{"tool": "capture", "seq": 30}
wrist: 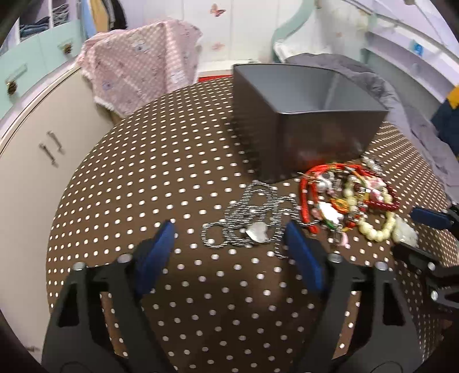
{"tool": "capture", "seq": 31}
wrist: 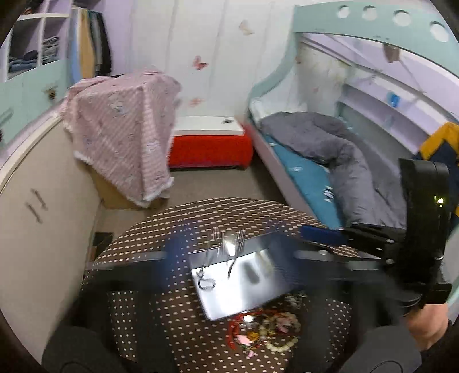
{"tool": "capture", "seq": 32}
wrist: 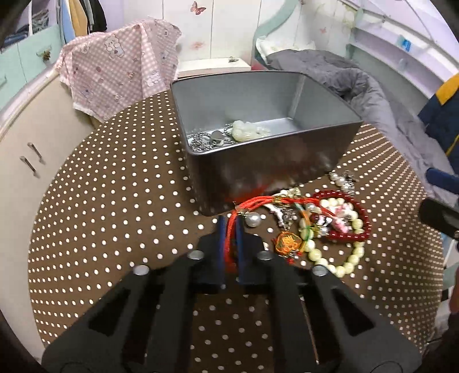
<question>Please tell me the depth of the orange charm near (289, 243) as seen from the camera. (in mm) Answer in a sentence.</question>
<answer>Along the camera's viewing axis, the orange charm near (289, 243) is 115 millimeters out.</answer>
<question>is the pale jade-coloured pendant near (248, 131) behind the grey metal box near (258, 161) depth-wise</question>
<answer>Yes</answer>
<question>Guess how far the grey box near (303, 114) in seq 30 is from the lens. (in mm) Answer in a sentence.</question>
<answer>The z-distance from the camera to the grey box near (303, 114) in seq 30 is 92 millimeters.</answer>
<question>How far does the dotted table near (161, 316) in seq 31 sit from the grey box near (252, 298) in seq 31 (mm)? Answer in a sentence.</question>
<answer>Going straight from the grey box near (252, 298) in seq 31 to the dotted table near (161, 316) in seq 31 covers 136 millimeters.</answer>
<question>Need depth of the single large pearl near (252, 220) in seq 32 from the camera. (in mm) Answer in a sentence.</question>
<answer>Relative to the camera, the single large pearl near (252, 220) in seq 32 sits at a depth of 124 millimeters.</answer>
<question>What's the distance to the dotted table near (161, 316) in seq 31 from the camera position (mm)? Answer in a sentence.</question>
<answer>The camera sees the dotted table near (161, 316) in seq 31 at a depth of 178 millimeters.</answer>
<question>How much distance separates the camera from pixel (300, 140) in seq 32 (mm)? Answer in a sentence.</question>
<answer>The distance from the camera to pixel (300, 140) in seq 32 is 98 millimeters.</answer>
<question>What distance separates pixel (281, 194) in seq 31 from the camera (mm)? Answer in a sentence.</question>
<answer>The distance from the camera to pixel (281, 194) in seq 31 is 1456 millimeters.</answer>
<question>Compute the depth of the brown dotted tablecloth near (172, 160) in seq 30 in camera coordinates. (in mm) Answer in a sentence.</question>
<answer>The brown dotted tablecloth near (172, 160) in seq 30 is at a depth of 157 millimeters.</answer>
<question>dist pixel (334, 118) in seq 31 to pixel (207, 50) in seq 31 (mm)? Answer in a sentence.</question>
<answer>Measured point to point, pixel (334, 118) in seq 31 and pixel (207, 50) in seq 31 are 1311 millimeters apart.</answer>
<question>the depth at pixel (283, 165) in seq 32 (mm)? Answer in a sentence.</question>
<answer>Relative to the camera, pixel (283, 165) in seq 32 sits at a depth of 113 millimeters.</answer>
